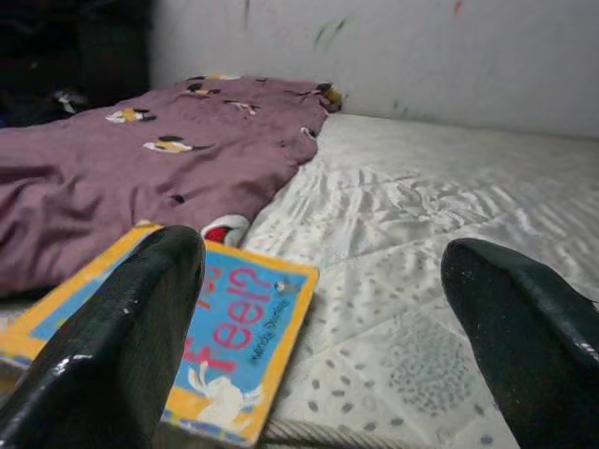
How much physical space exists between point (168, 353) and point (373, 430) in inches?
7.81

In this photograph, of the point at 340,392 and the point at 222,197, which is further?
the point at 222,197

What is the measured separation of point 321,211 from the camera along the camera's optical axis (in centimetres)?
54.7

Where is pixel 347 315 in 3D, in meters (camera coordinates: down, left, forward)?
(0.079, -0.040, 0.332)

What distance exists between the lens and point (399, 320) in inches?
13.00

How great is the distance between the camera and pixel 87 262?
1.077 feet

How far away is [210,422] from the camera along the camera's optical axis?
21.9 centimetres

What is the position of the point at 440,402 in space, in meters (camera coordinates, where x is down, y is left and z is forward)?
(0.118, -0.093, 0.254)

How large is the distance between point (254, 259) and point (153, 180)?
0.820 ft

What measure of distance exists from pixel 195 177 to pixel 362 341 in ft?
1.212

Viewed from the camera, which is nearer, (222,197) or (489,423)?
(489,423)

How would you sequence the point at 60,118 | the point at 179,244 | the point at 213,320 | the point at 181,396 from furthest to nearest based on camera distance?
the point at 60,118, the point at 213,320, the point at 181,396, the point at 179,244

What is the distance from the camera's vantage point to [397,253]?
446 mm

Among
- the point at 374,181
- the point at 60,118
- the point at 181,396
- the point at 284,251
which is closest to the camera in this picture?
the point at 181,396

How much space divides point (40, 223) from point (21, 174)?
6.8 centimetres

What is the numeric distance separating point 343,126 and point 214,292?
0.934m

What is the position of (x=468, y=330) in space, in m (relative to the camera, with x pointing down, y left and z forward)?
(0.025, -0.040, 0.091)

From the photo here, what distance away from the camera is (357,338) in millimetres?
307

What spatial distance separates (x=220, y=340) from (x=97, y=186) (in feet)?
0.775

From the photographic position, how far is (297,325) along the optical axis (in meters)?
0.289

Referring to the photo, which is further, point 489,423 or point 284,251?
point 284,251

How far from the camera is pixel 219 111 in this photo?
104.7 cm

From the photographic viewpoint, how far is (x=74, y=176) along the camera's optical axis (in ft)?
1.325
